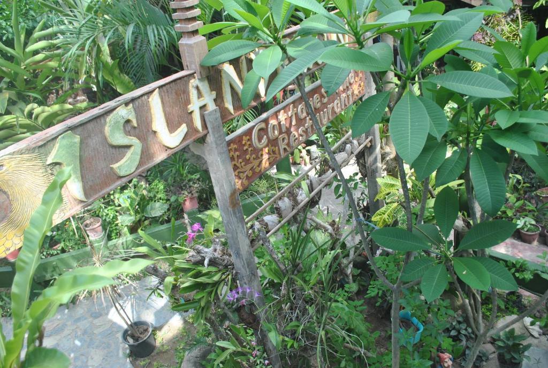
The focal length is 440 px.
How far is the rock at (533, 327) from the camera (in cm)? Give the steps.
Edge pixels: (524, 317), (539, 337)
Physical size: about 17.5 cm
Apparent size = sqrt((539 - 524)^2 + (337 - 317)^2) = 25 px
Distance from the camera = focal length * physical size / apparent size = 440 * 17.5 / 25 = 308.0 cm
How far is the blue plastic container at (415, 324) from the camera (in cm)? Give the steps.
Edge pixels: (402, 310), (416, 343)
Physical size: about 23.8 cm
Apparent size = sqrt((416 - 402)^2 + (343 - 310)^2) = 36 px
Distance from the camera = focal length * physical size / apparent size = 440 * 23.8 / 36 = 290.9 cm
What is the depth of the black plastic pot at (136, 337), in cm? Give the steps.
Edge pixels: (138, 320), (138, 358)
Physical size: about 30.4 cm
Apparent size = 358 - 320 = 38 px
Distance from the camera = focal length * physical size / apparent size = 440 * 30.4 / 38 = 352.0 cm
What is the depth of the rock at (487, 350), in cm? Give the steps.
Edge pixels: (478, 351), (495, 351)
Physical size: about 11.2 cm
Apparent size = 495 - 478 = 17 px
Distance from the camera = focal length * physical size / apparent size = 440 * 11.2 / 17 = 289.9 cm
